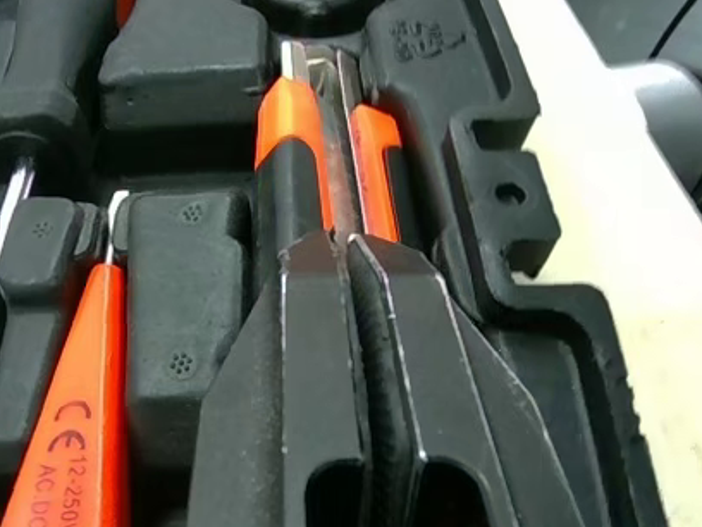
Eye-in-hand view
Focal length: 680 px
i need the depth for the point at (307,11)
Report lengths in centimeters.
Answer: About 16.2 centimeters
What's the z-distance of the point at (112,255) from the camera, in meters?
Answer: About 0.114 meters
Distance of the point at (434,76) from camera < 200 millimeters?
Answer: Yes
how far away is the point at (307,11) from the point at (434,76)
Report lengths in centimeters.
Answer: About 4.0 centimeters
